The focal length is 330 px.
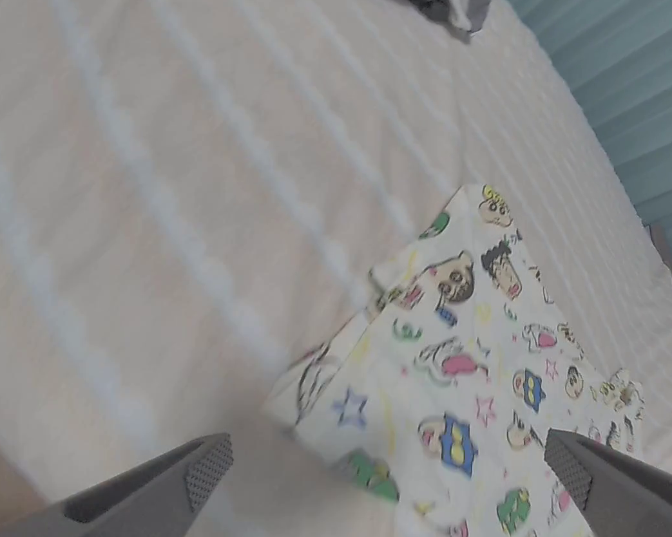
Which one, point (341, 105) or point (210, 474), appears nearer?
point (210, 474)

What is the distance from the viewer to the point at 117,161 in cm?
17.4

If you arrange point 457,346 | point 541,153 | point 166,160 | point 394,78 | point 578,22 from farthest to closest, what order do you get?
point 578,22
point 541,153
point 394,78
point 457,346
point 166,160

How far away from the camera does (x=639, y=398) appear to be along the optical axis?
1.352 ft

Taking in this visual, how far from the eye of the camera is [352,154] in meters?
0.267

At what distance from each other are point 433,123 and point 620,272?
609mm

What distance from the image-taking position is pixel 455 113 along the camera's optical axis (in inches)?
14.62

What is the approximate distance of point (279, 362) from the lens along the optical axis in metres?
0.188

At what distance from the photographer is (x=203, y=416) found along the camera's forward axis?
16.1cm

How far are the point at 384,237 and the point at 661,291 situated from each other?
40.52 inches

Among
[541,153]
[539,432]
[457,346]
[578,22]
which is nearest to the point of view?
[457,346]

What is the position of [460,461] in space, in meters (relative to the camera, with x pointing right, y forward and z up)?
(0.084, 0.201, -0.136)

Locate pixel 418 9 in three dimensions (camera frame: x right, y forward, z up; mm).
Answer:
(119, 446, 419)

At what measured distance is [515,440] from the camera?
0.238 metres

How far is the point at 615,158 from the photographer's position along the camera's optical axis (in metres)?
1.127

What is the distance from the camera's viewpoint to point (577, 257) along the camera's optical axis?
45.8 cm

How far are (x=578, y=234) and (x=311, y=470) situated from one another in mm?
571

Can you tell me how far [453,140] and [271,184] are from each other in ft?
0.754

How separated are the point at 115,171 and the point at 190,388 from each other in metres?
0.127

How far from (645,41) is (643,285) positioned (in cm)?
100.6

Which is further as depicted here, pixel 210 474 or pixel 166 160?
pixel 166 160

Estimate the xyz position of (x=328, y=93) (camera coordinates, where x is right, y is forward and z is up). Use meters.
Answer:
(-0.010, 0.277, 0.155)

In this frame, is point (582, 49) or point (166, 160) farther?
point (582, 49)
